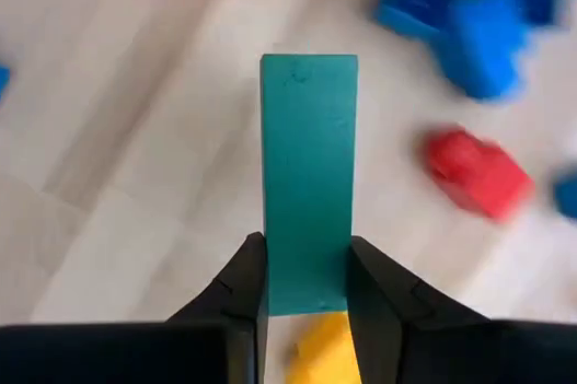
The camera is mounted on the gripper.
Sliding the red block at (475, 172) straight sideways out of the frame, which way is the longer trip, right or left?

Left

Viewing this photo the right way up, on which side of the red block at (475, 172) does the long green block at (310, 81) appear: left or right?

Left

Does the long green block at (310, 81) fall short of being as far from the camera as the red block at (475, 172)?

Yes

